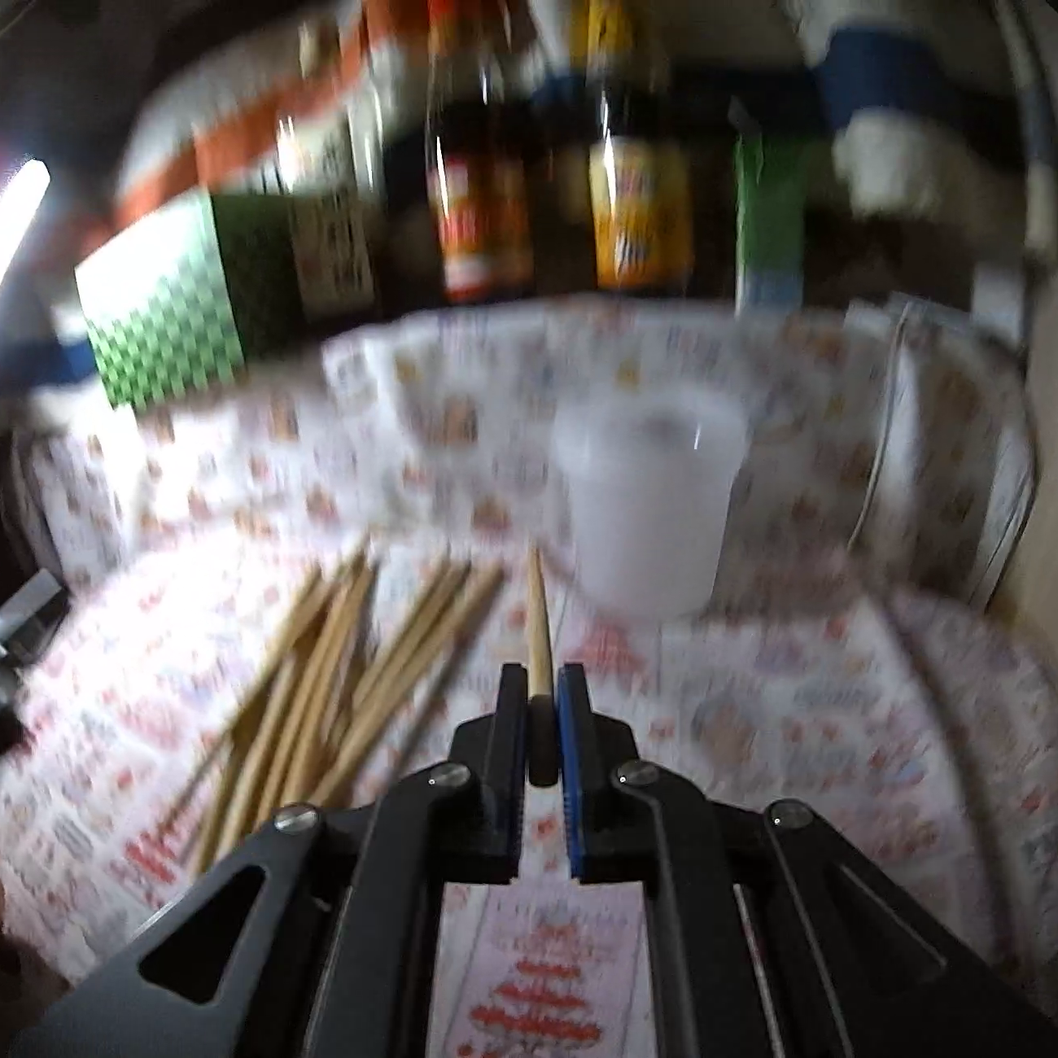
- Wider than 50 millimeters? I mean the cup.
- yes
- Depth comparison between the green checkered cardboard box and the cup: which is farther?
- the green checkered cardboard box
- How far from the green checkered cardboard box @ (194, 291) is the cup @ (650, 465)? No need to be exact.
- 303 millimeters
